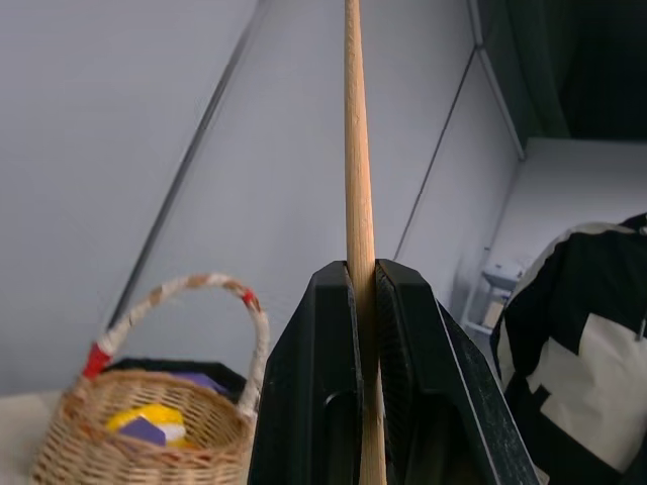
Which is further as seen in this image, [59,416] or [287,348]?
[59,416]

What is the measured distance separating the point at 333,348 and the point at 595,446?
32.44 inches

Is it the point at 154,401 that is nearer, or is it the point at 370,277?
the point at 370,277

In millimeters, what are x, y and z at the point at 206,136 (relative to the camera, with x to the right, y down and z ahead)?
(-282, -261, 973)

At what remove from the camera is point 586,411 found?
2.233ft

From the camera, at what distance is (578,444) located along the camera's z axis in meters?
0.671

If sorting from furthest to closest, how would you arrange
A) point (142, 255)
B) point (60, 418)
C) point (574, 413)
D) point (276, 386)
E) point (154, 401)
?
point (142, 255)
point (574, 413)
point (154, 401)
point (60, 418)
point (276, 386)

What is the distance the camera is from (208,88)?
0.946 metres

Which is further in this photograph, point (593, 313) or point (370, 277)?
point (593, 313)

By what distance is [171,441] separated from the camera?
17.72 inches

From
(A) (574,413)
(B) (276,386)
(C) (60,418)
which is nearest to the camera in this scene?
(B) (276,386)

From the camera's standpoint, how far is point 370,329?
0.088m

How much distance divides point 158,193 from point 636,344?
98.5cm

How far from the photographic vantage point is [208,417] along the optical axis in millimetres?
504

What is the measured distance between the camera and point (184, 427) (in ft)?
1.627

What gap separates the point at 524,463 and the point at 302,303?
43 millimetres

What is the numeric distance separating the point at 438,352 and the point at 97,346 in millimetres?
386

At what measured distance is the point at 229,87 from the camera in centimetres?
99.1

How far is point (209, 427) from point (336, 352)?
503mm

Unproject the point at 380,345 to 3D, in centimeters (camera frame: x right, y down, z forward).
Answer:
(1.2, 2.1, 8.2)

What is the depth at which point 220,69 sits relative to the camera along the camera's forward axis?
96.2 cm

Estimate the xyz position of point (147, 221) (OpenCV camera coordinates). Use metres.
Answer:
(-0.398, -0.050, 0.905)

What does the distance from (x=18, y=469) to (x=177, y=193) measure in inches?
25.87
